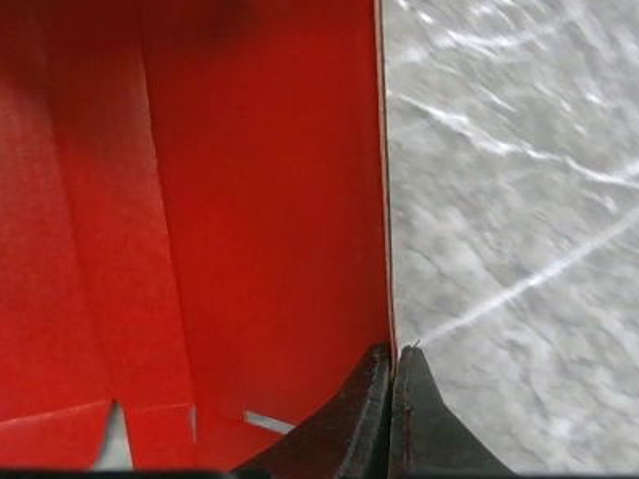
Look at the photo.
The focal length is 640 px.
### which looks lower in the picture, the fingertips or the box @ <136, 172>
The fingertips

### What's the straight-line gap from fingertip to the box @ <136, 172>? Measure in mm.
About 90 millimeters

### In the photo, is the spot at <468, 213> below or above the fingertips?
Above

